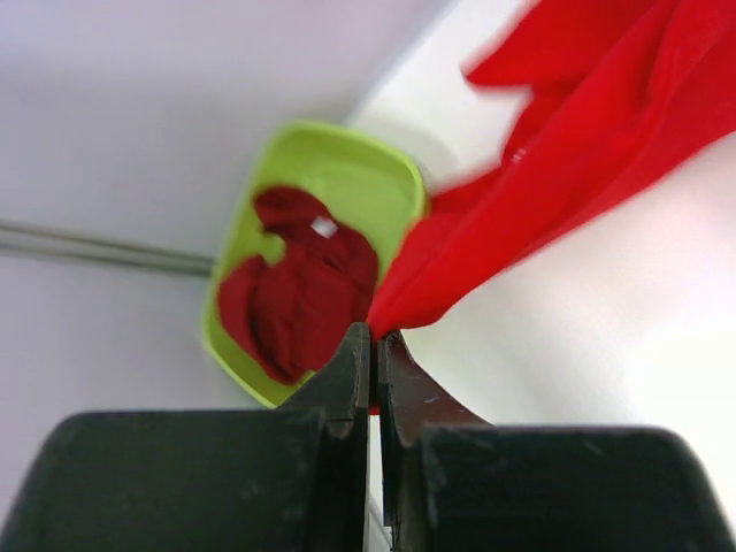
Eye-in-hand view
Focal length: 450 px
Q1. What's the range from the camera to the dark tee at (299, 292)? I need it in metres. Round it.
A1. ~0.58 m

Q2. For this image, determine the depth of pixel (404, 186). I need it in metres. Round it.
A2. ~0.57 m

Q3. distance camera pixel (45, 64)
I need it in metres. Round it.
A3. ~0.42 m

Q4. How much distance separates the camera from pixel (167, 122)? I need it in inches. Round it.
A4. ~21 in

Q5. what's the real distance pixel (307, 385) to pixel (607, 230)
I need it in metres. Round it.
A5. ~0.45 m

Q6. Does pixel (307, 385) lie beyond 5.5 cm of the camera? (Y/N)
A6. Y

